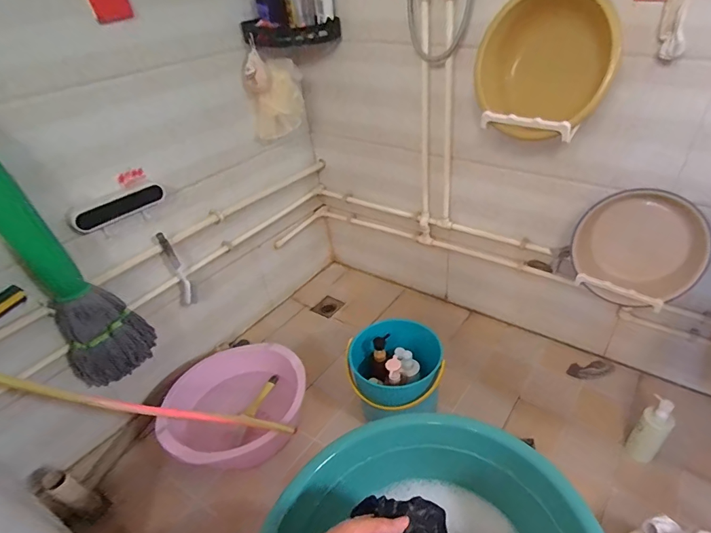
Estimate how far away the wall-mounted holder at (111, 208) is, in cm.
102.9
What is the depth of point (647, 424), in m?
1.030
